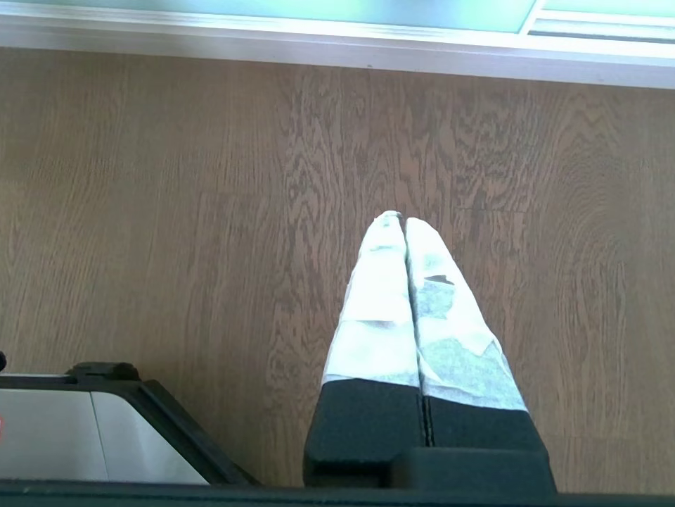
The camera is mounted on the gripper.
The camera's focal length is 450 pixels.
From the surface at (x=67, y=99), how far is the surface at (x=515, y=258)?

I'd say 30.1 in.

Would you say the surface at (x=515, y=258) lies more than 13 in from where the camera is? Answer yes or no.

yes

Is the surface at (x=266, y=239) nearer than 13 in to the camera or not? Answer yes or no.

no

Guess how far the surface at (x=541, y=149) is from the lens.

It's 28.0 in away.

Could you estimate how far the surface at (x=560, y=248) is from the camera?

It's 27.1 in away.

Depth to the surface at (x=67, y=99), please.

I'd say 29.7 in.

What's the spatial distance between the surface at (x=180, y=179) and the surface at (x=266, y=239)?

roughly 6.7 in

